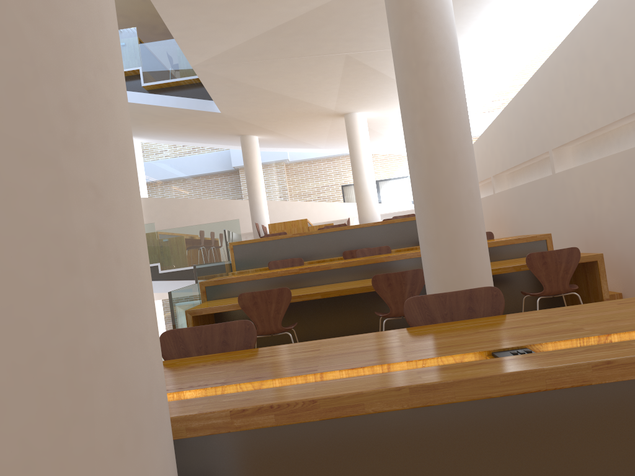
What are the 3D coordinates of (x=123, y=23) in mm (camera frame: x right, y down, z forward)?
(-4759, -5245, 13462)

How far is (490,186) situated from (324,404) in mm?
8424

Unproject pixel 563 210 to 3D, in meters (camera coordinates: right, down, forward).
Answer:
(2.61, -0.29, 5.83)

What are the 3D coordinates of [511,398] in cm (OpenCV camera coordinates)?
(42, 35, 118)

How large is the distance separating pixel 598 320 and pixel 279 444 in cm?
100

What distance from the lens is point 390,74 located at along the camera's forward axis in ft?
26.5

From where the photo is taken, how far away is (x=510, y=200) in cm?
746

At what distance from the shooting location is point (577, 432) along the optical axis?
118cm

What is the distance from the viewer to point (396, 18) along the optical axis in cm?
352

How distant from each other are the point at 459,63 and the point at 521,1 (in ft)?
9.89

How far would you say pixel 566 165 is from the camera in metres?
5.90

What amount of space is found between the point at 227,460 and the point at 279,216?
45.0 ft

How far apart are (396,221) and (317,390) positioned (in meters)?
6.62

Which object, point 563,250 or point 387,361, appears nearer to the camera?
point 387,361

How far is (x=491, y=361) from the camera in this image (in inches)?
50.7

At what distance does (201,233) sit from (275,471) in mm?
9458

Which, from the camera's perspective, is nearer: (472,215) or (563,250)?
(472,215)

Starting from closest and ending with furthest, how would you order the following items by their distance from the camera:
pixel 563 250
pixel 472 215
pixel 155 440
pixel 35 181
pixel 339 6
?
pixel 35 181 → pixel 155 440 → pixel 472 215 → pixel 563 250 → pixel 339 6

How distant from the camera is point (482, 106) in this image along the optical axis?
8.50 meters

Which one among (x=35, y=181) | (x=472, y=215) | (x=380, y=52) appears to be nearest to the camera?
(x=35, y=181)

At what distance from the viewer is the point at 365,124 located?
10.7 m

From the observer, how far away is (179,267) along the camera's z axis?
1040 cm

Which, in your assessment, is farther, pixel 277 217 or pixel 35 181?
pixel 277 217
